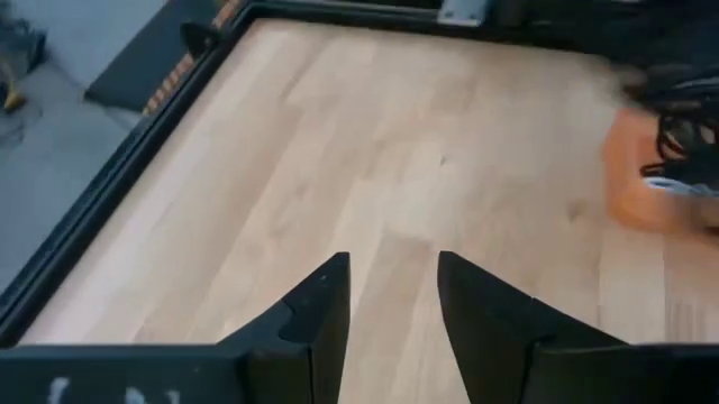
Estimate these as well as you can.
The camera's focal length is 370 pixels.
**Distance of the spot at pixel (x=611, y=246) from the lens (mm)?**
307

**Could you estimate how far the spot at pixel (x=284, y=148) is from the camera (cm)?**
41.3

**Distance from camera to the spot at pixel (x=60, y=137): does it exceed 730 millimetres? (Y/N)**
Y

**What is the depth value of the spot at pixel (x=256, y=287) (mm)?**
338

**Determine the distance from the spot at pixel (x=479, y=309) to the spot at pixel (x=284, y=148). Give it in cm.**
36.4

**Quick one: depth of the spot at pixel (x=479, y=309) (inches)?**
3.1

